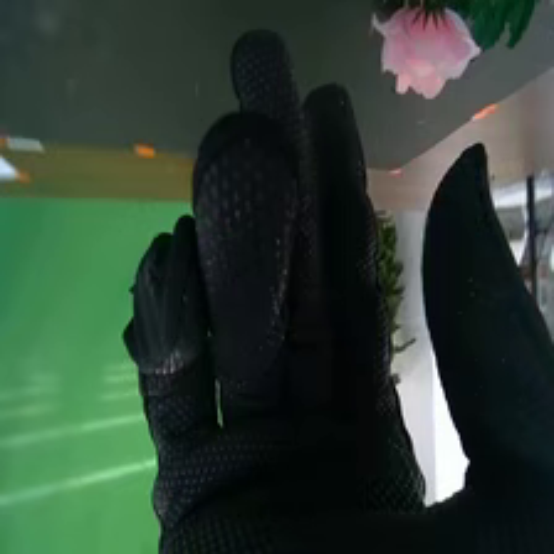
pixel [110, 82]-pixel [45, 505] closer to camera:
pixel [110, 82]
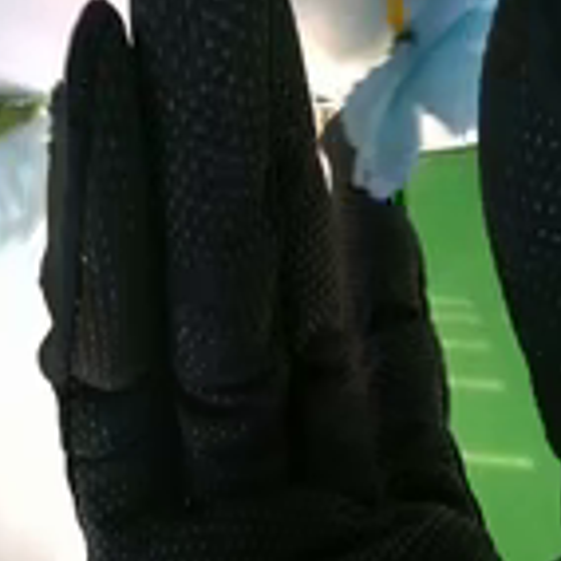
pixel [480, 357]-pixel [29, 21] closer to camera:
pixel [29, 21]
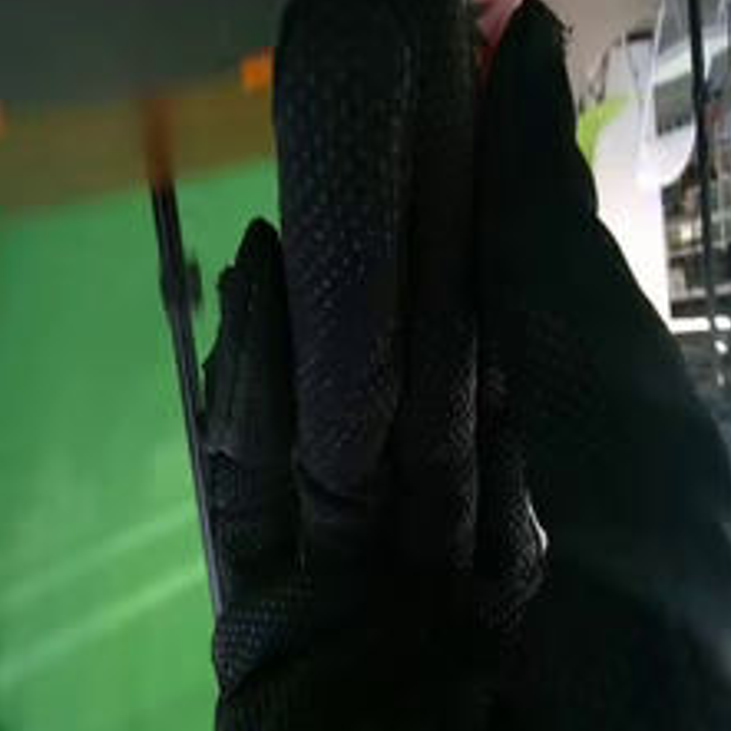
pixel [97, 342]-pixel [626, 64] closer to camera:
pixel [97, 342]
